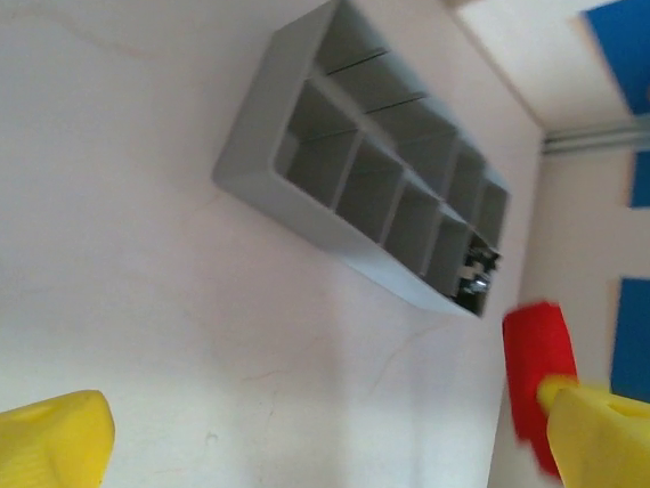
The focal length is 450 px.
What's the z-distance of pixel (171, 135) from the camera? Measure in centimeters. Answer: 31.9
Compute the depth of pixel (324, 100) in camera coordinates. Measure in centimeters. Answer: 32.7
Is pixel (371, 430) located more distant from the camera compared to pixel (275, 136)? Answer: yes
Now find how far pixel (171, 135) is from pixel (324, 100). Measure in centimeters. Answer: 11.3
